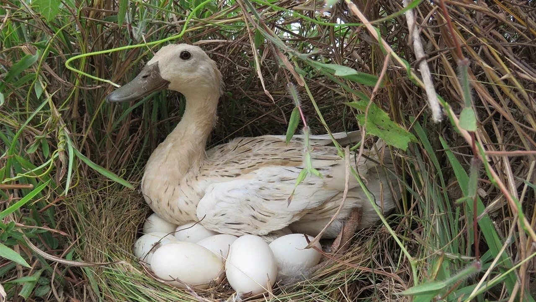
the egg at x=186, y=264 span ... 67 mm
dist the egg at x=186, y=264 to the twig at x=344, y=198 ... 195 mm
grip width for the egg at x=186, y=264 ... 42 mm
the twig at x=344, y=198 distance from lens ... 461 mm
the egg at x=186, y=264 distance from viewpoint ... 589 mm
